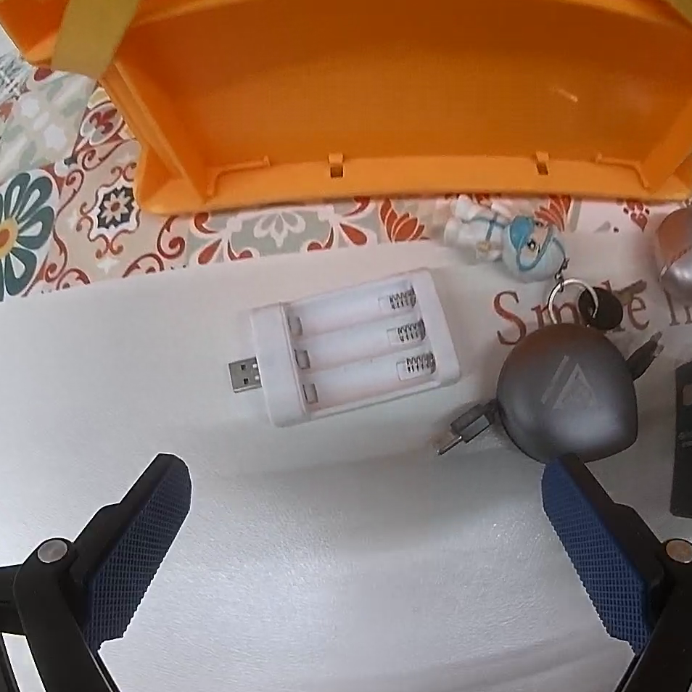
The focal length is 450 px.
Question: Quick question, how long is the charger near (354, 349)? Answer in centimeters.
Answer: 9.0 centimeters

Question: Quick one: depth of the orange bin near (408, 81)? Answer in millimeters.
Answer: 142 millimeters

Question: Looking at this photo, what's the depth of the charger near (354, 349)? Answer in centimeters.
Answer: 17.7 centimeters

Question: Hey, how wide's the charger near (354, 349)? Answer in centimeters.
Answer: 4.8 centimeters

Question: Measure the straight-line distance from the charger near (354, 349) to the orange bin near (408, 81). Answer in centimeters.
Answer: 10.5 centimeters

